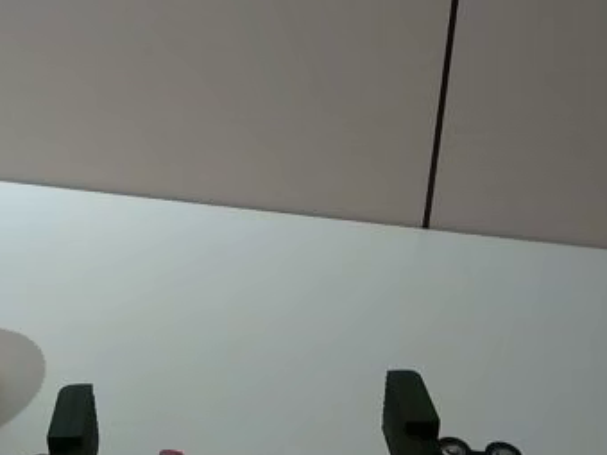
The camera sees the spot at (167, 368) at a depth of 39.0 centimetres.
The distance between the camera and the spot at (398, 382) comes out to 16.3 centimetres.
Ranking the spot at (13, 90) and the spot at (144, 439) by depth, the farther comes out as the spot at (13, 90).
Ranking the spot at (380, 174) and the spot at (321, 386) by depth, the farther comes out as the spot at (380, 174).
